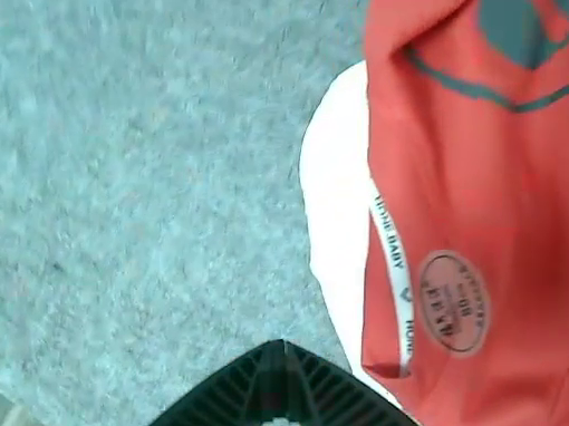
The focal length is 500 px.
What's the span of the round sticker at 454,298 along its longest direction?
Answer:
That's around 3.5 centimeters.
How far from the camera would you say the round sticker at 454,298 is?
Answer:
Somewhere near 16.9 centimeters.
